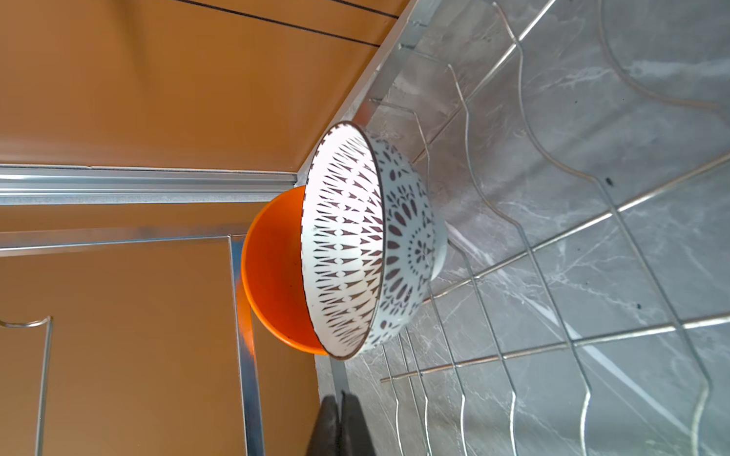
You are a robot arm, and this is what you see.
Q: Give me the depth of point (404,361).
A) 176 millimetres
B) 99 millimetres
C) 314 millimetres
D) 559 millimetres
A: C)
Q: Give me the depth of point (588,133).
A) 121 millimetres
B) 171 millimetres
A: B)
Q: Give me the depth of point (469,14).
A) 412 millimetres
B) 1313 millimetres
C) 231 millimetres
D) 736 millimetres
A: C)
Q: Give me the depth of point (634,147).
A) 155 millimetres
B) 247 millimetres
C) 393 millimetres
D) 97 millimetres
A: A)
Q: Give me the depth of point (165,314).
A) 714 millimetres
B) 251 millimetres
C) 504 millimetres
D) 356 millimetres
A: C)
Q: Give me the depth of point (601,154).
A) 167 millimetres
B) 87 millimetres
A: A)
